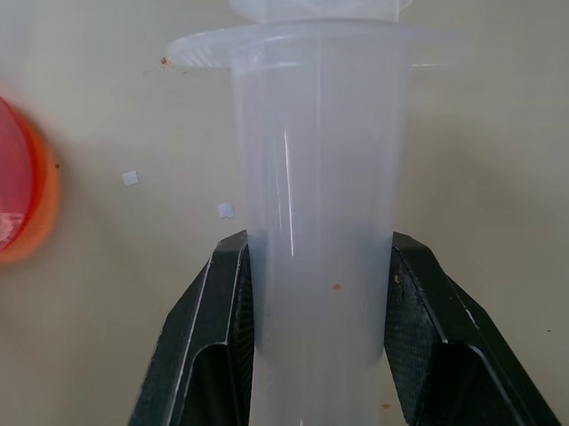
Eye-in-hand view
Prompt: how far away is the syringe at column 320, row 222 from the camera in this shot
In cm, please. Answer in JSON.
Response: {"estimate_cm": 7.1}

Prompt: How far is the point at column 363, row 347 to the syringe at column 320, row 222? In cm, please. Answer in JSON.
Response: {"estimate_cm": 3.1}

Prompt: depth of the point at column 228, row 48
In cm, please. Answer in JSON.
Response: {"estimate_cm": 8.2}

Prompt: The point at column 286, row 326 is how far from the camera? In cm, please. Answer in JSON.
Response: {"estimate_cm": 7.8}

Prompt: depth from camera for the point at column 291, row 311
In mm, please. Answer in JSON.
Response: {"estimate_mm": 77}

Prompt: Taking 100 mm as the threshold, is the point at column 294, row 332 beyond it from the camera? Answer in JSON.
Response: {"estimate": false}

